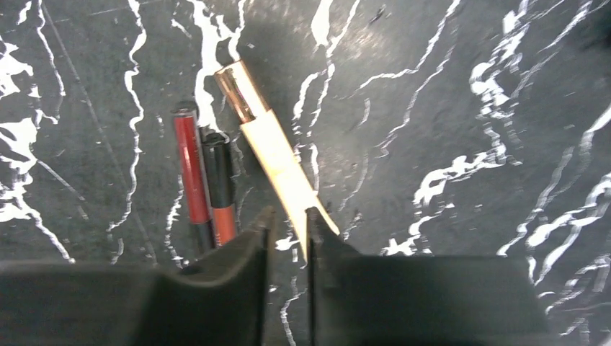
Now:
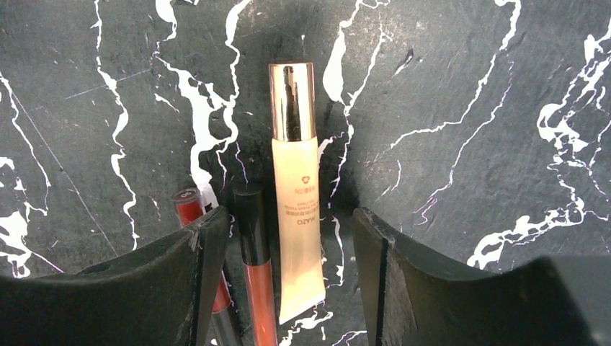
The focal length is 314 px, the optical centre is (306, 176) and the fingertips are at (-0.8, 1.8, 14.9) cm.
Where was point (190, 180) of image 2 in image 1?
[193, 101]
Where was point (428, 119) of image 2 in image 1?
[391, 66]
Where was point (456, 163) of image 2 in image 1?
[412, 105]
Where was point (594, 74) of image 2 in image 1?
[513, 42]
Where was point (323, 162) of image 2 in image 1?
[307, 96]
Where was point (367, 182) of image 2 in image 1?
[342, 115]
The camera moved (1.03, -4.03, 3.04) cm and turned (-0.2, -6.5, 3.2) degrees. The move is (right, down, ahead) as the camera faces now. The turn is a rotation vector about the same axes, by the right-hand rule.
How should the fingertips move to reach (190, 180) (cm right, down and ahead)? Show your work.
In image 1: (193, 101)
Lens distortion: small
With the camera's turn undone = (193, 101) rotated by (0.2, 6.5, -3.2) degrees = (228, 108)
Shift in y = 108 - 180 = -72 px
Pixels from centre = 108 - 176 = -68 px
Depth = (focal length × move down - pixels from centre × move ahead) / shift = (314 × (-4.03) - (-68) × 3.04) / (-72) = (-1265.42 - (-206.72)) / (-72) = -1058.7 / (-72) = 14.7 cm
Right of the camera = (x - centre x) × depth / focal length = (190 - 306) × 14.7 / 314 = -5.4 cm
Down from the camera = (y - centre y) × depth / focal length = (180 - 176) × 14.7 / 314 = 0.2 cm
Offset = (right, down, depth) - fingertips = (-5.4, 0.2, 14.7) - (-0.8, 1.8, 14.9) = (-4.6, -1.6, -0.2) cm
If I closed now, would that point be between the fingertips? maybe
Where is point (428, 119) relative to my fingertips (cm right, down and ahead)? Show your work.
In image 1: (391, 66)
Lens distortion: small
With the camera's turn undone = (391, 66) rotated by (0.2, 6.5, -3.2) degrees = (424, 55)
Shift in y = 55 - 119 = -64 px
Pixels from centre = 55 - 176 = -121 px
Depth = (focal length × move down - pixels from centre × move ahead) / shift = (314 × (-4.03) - (-121) × 3.04) / (-64) = (-1265.42 - (-367.84)) / (-64) = -897.58 / (-64) = 14.0 cm
Right of the camera = (x - centre x) × depth / focal length = (428 - 306) × 14.0 / 314 = 5.4 cm
Down from the camera = (y - centre y) × depth / focal length = (119 - 176) × 14.0 / 314 = -2.5 cm
Offset = (right, down, depth) - fingertips = (5.4, -2.5, 14.0) - (-0.8, 1.8, 14.9) = (6.2, -4.3, -0.9) cm
If I closed now, would that point be between the fingertips? no
